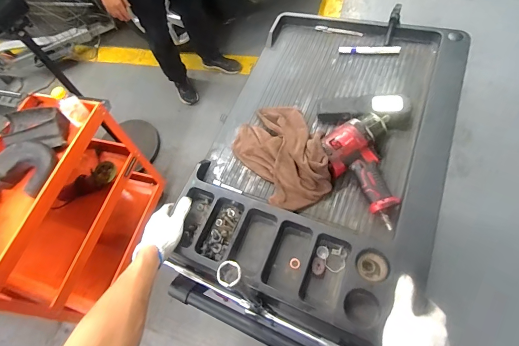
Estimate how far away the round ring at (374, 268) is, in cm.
58.0
